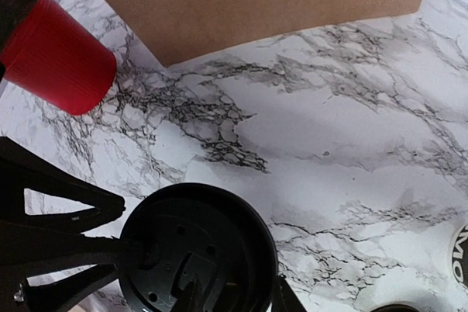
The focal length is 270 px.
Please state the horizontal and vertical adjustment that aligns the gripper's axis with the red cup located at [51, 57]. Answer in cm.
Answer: left 19.0 cm and up 8.3 cm
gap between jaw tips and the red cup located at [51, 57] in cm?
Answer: 27.7 cm
